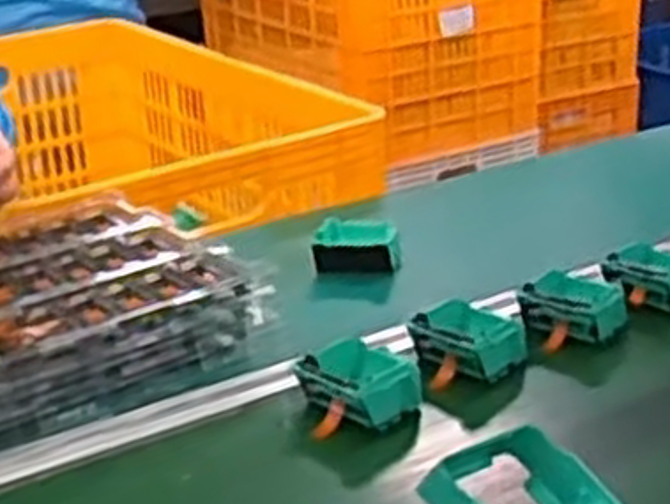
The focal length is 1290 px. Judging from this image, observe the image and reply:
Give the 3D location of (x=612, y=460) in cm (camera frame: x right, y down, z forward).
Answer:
(21.1, 15.9, 97.2)

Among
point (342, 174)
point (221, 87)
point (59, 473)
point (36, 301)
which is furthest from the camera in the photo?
point (221, 87)

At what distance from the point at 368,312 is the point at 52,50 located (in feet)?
3.444

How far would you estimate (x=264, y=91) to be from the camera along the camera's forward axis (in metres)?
1.647

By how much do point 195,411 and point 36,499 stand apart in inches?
5.08

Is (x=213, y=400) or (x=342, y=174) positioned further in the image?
(x=342, y=174)

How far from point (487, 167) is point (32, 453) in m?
1.856

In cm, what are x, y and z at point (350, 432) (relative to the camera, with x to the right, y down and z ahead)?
(1.2, 13.0, 93.2)

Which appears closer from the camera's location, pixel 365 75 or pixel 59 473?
pixel 59 473

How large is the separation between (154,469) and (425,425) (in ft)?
0.683

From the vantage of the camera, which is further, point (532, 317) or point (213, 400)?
point (532, 317)

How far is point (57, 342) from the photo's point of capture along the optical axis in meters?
0.948

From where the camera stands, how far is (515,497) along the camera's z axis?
83.6cm

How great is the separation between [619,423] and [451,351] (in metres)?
0.140

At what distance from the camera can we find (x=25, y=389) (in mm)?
926

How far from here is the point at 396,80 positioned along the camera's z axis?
8.277 ft

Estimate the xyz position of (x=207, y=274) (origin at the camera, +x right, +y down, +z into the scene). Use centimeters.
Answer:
(-10.2, 1.8, 104.6)

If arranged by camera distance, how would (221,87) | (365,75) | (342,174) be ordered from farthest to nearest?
1. (365,75)
2. (221,87)
3. (342,174)

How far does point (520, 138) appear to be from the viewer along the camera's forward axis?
2688mm

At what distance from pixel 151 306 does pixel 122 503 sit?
0.542 ft

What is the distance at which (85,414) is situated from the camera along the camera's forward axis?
0.945m

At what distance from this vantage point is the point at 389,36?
248.2 cm

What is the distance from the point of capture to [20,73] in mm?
1983
